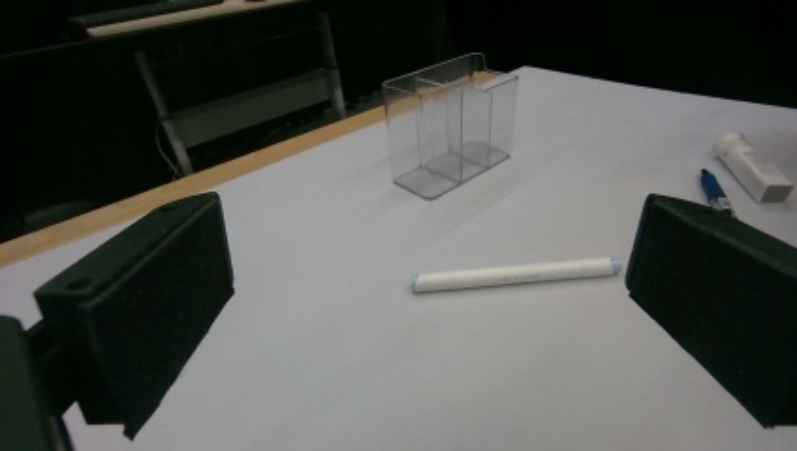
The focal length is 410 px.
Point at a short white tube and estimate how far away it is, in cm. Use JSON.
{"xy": [752, 168], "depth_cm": 34.2}
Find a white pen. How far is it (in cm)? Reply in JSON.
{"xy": [515, 277], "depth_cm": 28.3}
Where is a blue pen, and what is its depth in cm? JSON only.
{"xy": [715, 188], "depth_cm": 34.2}
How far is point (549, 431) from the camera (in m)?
0.202
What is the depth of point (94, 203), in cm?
178.0
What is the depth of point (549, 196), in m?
0.373
